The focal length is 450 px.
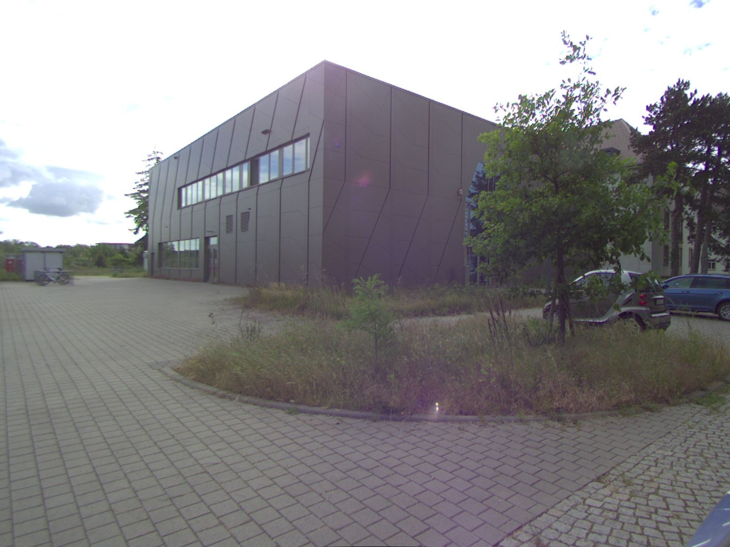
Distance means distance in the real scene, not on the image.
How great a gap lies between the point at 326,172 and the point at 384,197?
11.2ft

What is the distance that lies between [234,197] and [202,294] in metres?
9.72

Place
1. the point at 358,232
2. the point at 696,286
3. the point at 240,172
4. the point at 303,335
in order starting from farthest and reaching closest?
the point at 240,172 > the point at 358,232 > the point at 696,286 > the point at 303,335

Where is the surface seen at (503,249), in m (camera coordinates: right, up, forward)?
(2.63, 0.44, 8.48)

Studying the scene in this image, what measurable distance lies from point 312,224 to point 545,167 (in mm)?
13626

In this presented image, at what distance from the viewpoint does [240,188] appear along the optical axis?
27.0 metres

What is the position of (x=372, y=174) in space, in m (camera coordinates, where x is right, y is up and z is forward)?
(0.35, 4.52, 21.54)

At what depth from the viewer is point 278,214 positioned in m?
22.8

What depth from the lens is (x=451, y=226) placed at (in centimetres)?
2509

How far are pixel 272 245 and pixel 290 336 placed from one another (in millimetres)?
17441

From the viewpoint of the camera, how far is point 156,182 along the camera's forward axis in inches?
1603

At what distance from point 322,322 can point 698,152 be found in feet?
137

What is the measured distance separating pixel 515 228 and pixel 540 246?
76 centimetres

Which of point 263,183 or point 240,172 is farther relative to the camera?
point 240,172

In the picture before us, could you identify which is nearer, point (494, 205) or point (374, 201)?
point (494, 205)

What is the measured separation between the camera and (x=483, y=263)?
877cm

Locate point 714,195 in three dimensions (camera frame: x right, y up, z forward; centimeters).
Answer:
(3076, 663, 3890)

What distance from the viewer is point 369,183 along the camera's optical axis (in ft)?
70.3

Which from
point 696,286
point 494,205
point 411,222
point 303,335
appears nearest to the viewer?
point 303,335

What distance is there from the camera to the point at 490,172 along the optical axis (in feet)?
30.5

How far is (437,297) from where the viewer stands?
1513 cm

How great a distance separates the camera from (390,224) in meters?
22.2

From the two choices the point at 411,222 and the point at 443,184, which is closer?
the point at 411,222
